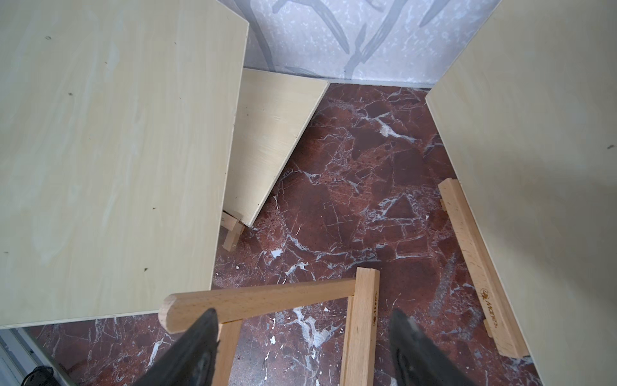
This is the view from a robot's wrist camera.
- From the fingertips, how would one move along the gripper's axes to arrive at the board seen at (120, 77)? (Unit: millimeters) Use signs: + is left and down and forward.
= (215, -90, 221)
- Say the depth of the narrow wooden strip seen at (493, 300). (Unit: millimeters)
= 237
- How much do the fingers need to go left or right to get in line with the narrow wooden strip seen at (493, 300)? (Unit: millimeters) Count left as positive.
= -210
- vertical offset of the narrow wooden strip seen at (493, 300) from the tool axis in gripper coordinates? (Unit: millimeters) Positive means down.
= 115
